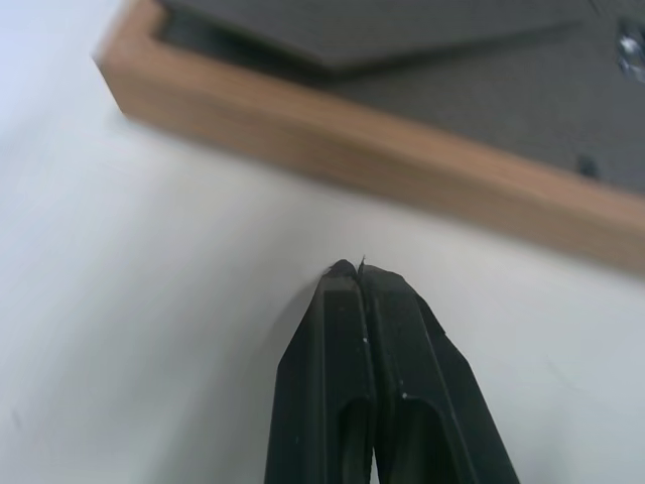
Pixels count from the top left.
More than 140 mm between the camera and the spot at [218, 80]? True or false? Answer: False.
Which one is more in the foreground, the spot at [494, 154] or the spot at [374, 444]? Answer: The spot at [374, 444].
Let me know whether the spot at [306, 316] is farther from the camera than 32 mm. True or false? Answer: True.
